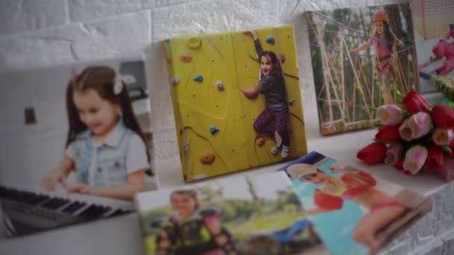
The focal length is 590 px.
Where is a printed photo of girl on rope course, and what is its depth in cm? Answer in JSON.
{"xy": [361, 63], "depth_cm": 115.1}
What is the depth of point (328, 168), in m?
1.003
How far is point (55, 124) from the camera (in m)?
0.891
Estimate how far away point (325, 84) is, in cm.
112.5
